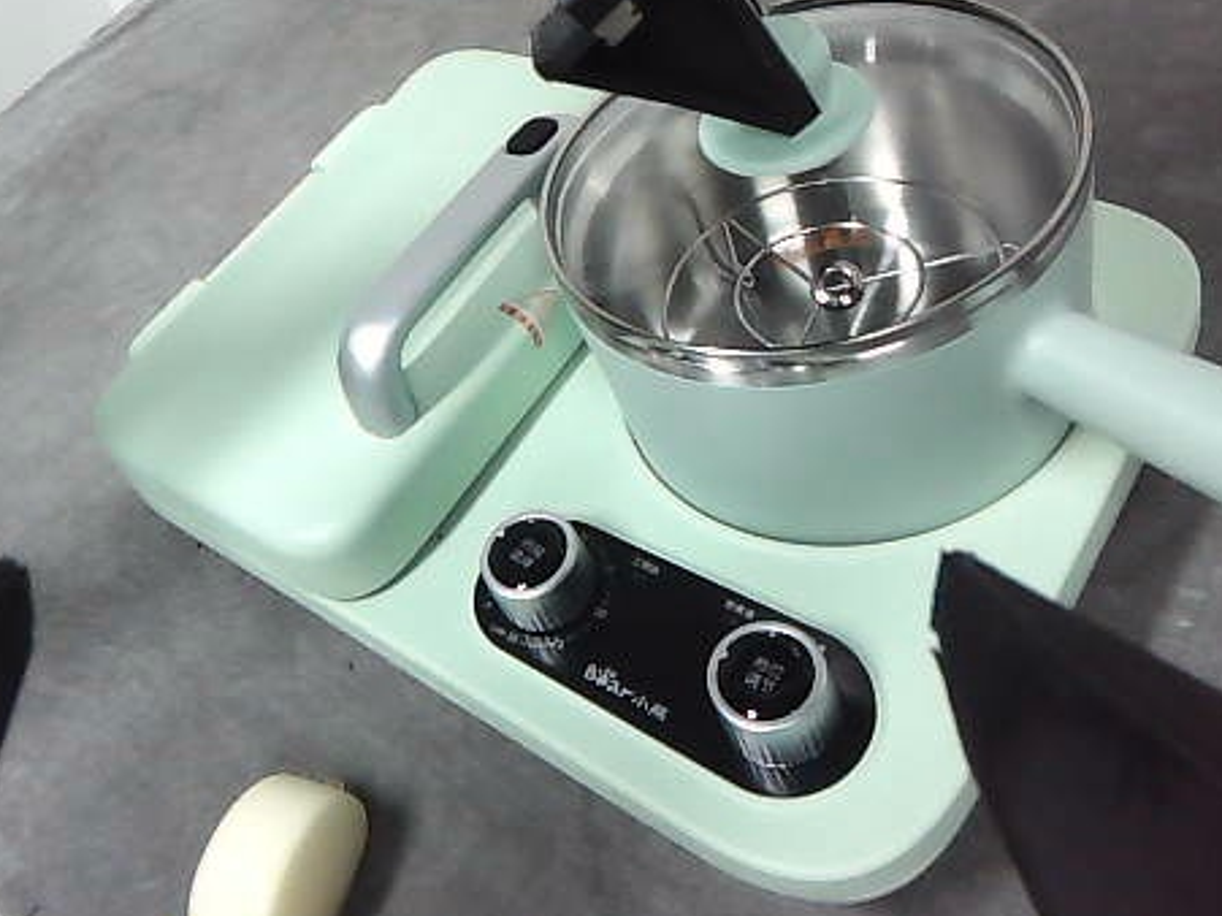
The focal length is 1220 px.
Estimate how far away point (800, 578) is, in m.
0.37
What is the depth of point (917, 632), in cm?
34.4
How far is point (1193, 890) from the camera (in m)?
0.08
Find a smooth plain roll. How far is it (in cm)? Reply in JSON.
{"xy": [275, 865], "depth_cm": 38.2}
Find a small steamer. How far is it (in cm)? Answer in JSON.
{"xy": [811, 402], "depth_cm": 32.5}
